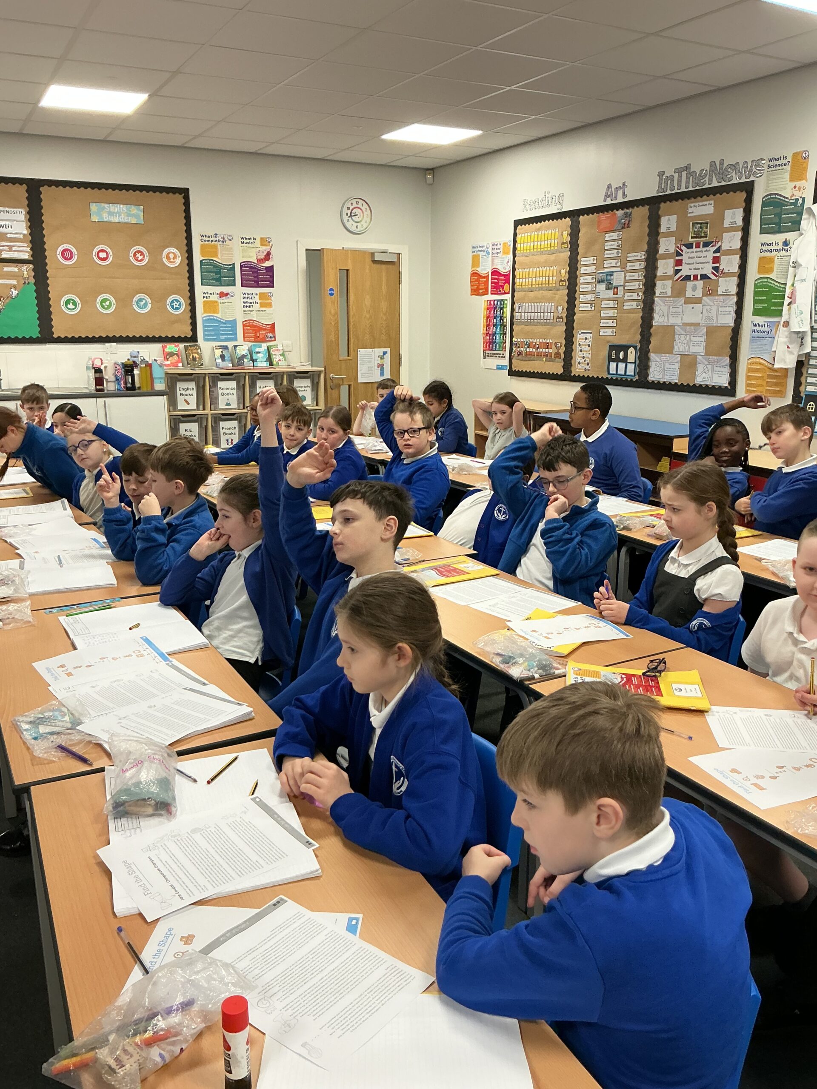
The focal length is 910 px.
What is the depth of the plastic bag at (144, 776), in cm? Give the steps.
Edge pixels: (139, 737), (139, 816)
Real size: about 14.2 cm
Apparent size = 816 - 737 = 79 px
Depth = focal length * real size / apparent size = 910 * 14.2 / 79 = 163.6 cm
